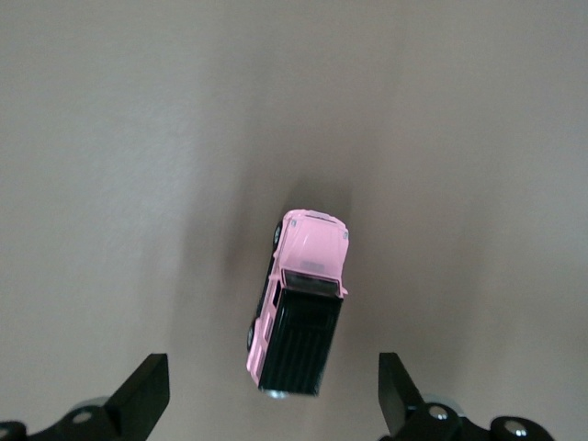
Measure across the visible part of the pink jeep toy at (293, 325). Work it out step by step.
Actual span ≈ 13.2 cm
Edge pixels: (275, 397), (323, 214)
Span in pixels = √((323 − 275)² + (397 − 214)²) = 189 px
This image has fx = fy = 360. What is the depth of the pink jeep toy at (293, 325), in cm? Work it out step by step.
Distance = focal length × actual span ÷ span in pixels = 360 × 13.2 ÷ 189 = 25.1 cm
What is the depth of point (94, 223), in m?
0.244
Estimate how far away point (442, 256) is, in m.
0.307
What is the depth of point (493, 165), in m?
0.308
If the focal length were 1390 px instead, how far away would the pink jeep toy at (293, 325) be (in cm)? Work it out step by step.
Distance = focal length × actual span ÷ span in pixels = 1390 × 13.2 ÷ 189 = 97.1 cm
